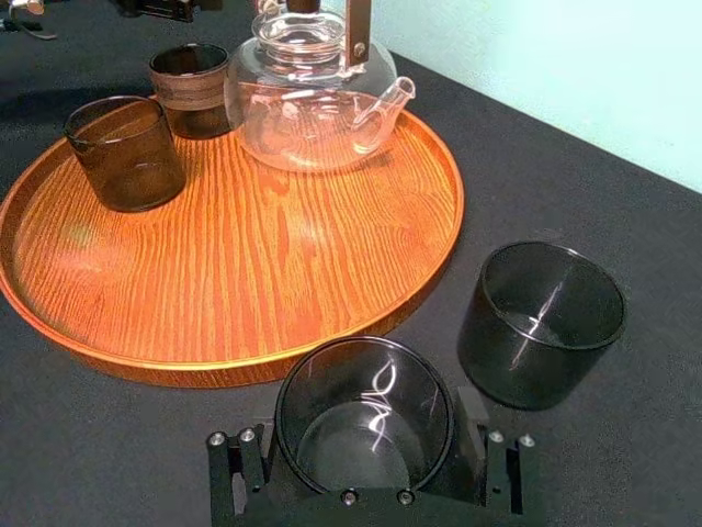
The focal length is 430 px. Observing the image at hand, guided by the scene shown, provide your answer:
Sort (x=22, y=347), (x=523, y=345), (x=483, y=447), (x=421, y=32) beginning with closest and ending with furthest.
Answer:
1. (x=483, y=447)
2. (x=523, y=345)
3. (x=22, y=347)
4. (x=421, y=32)

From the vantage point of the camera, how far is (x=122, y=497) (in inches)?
7.44

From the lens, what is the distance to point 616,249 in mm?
298

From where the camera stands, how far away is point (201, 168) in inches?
14.10

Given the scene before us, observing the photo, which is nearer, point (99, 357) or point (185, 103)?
point (99, 357)

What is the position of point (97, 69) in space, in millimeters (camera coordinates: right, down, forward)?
(-299, -234, 498)

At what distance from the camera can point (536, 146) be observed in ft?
1.275

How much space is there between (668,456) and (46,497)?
28.6 centimetres

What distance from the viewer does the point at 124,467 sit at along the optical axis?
198 mm

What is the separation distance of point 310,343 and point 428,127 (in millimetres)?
234

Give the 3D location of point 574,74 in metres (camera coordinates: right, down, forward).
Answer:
(0.197, -0.175, 0.383)

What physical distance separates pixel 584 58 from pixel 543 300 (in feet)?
0.824

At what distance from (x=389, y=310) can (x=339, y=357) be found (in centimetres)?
6.2

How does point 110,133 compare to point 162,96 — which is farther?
point 162,96

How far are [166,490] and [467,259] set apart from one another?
0.217m

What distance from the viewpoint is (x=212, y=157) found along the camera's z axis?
0.370 metres

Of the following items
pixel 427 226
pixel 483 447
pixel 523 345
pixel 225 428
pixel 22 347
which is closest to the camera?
pixel 483 447

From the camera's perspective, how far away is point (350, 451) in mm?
188

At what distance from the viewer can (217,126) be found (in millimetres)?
383

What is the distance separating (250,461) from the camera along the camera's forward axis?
145 millimetres

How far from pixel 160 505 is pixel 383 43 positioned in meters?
0.557

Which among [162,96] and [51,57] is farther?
[51,57]

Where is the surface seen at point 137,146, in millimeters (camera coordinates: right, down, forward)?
(-145, -83, 287)
